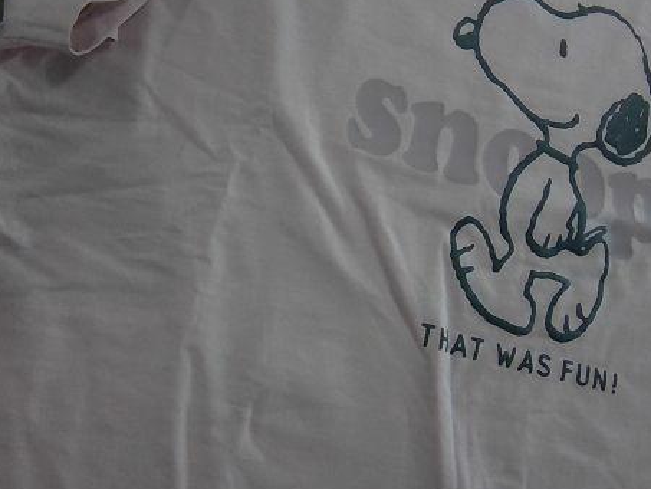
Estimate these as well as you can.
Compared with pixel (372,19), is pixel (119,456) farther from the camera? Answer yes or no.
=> No.
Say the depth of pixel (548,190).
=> 327mm.
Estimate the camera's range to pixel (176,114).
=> 266mm.
